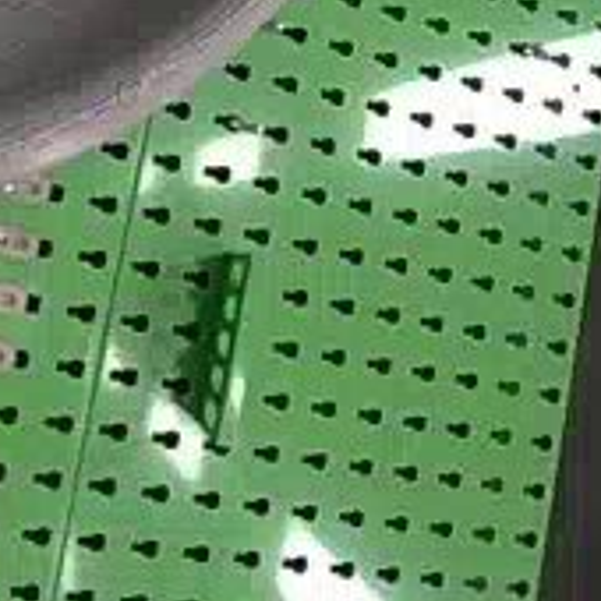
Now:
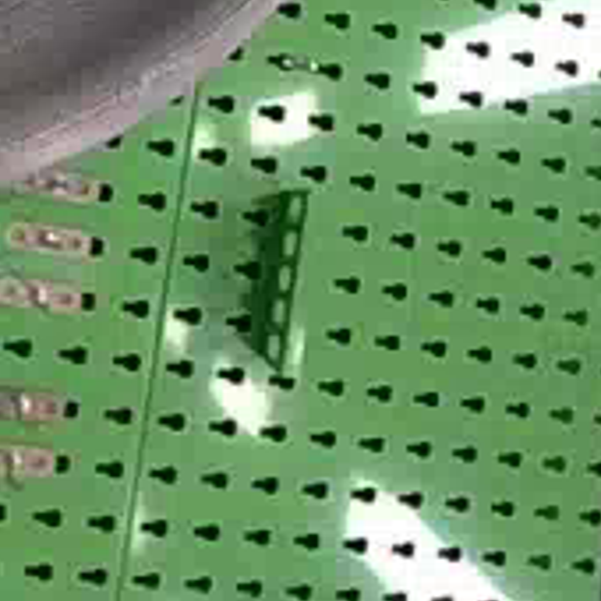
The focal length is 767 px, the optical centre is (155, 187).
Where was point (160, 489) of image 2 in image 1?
[88, 557]
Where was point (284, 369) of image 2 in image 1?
[220, 434]
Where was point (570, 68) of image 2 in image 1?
[509, 141]
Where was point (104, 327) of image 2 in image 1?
[37, 386]
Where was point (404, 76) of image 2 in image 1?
[349, 142]
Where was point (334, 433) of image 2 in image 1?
[267, 500]
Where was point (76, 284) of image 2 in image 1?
[10, 341]
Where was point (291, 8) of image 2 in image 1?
[241, 71]
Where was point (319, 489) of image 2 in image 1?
[251, 558]
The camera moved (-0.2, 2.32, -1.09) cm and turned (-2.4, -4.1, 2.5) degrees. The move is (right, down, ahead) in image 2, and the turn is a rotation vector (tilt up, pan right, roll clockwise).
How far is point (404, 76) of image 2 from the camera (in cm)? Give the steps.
In image 1: (349, 142)
Lens distortion: small
Without the rotation = (349, 142) rotated by (2.4, 4.1, -2.5) degrees = (406, 99)
Parallax in y = 99 - 76 = 23 px
Pixels from centre = 99 - 187 = -88 px
Depth = (focal length * move down - pixels from centre * move ahead) / parallax = (767 * 2.32 - (-88) * (-1.09)) / 23 = (1779.44 - 95.92) / 23 = 1683.52 / 23 = 73.2 cm
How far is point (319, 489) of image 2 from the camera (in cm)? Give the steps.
In image 1: (251, 558)
Lens distortion: small
Without the rotation = (251, 558) rotated by (2.4, 4.1, -2.5) degrees = (320, 518)
Parallax in y = 518 - 489 = 29 px
Pixels from centre = 518 - 187 = 331 px
Depth = (focal length * move down - pixels from centre * move ahead) / parallax = (767 * 2.32 - 331 * (-1.09)) / 29 = (1779.44 - (-360.79)) / 29 = 2140.23 / 29 = 73.8 cm
